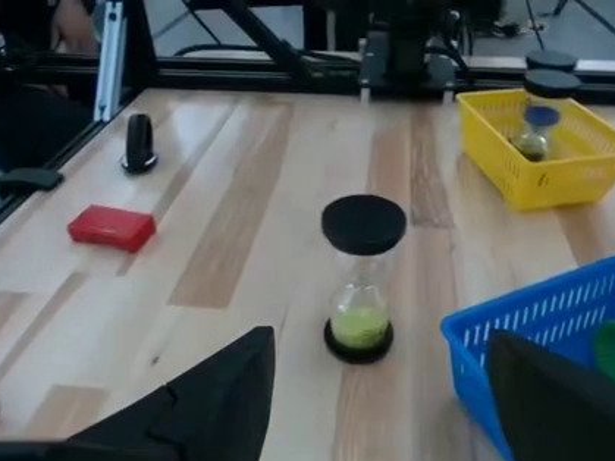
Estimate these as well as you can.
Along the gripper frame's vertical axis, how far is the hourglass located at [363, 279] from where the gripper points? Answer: 5 centimetres down
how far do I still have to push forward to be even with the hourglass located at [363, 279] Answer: 16 centimetres
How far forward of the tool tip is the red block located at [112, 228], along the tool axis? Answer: 28 centimetres
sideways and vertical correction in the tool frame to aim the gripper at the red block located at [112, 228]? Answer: 20 centimetres left, 5 centimetres down
